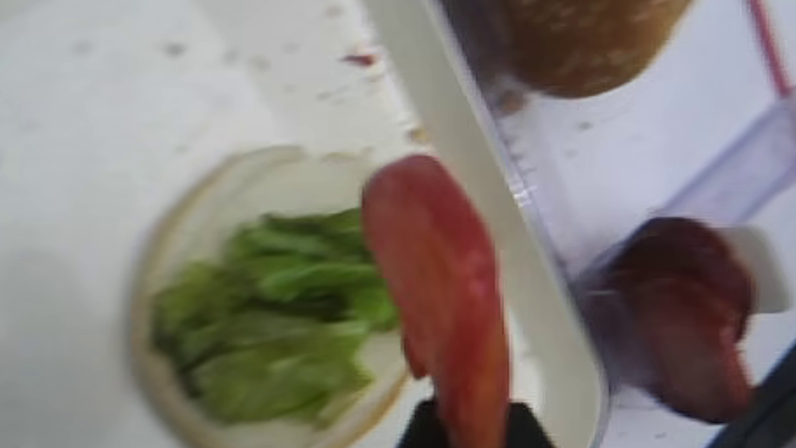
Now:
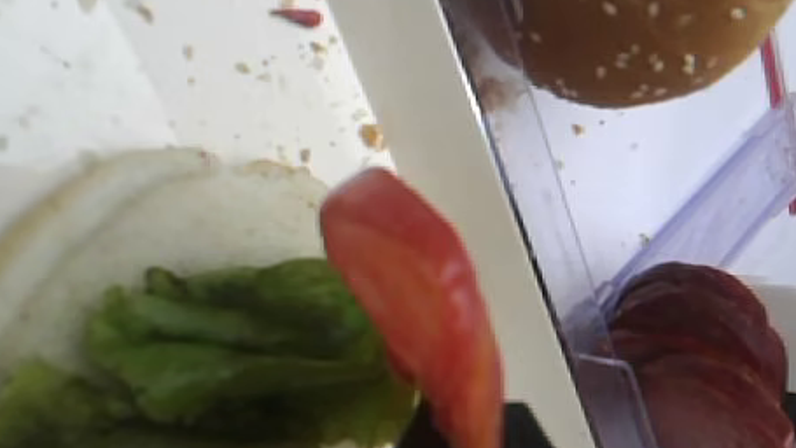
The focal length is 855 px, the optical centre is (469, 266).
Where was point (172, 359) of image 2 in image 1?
[277, 265]
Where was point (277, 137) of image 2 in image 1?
[346, 138]
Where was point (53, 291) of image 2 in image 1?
[210, 228]
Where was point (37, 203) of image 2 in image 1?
[200, 182]
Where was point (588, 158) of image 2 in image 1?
[596, 148]
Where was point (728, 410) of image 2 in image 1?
[688, 319]
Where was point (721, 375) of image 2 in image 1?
[682, 294]
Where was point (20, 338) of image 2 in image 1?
[193, 254]
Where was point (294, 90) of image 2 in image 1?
[357, 107]
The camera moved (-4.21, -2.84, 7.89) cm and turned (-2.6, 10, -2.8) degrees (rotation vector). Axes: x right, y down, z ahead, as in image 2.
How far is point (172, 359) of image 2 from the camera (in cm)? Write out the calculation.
Match in image 1: (277, 265)
Lens distortion: small
With the camera's turn undone = (277, 265) rotated by (2.6, -10, 2.8) degrees = (113, 211)
Parallax in y = 211 - 359 = -148 px
Pixels from centre = 211 - 266 = -55 px
Depth = (focal length * move down - pixels from centre * move ahead) / parallax = (855 * (-2.84) - (-55) * 7.89) / (-148) = (-2428.2 - (-433.95)) / (-148) = -1994.25 / (-148) = 13.5 cm
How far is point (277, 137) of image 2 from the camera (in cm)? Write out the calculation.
Match in image 1: (346, 138)
Lens distortion: small
With the camera's turn undone = (346, 138) rotated by (2.6, -10, 2.8) degrees = (194, 82)
Parallax in x = 194 - 277 = -83 px
Pixels from centre = 194 - 469 = -275 px
Depth = (focal length * move right - pixels from centre * move ahead) / parallax = (855 * (-4.21) - (-275) * 7.89) / (-83) = (-3599.55 - (-2169.75)) / (-83) = -1429.8 / (-83) = 17.2 cm
